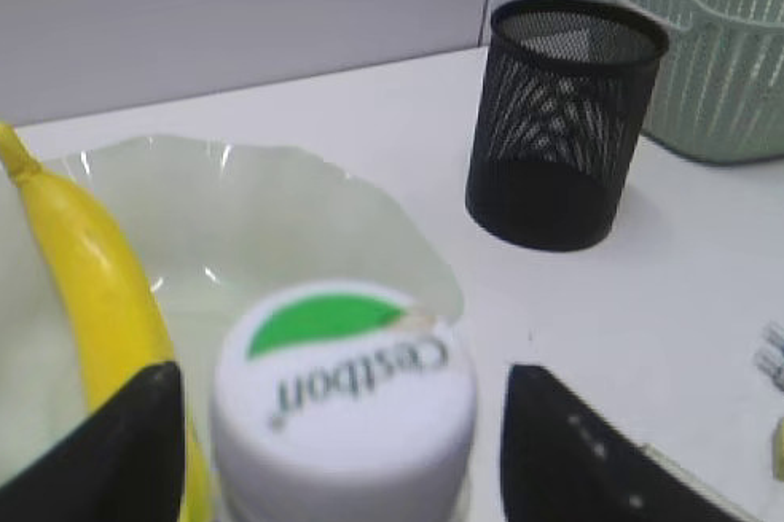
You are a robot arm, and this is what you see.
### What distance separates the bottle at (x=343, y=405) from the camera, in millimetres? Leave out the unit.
88

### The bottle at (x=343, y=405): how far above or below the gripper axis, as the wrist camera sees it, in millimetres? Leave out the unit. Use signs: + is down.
-24

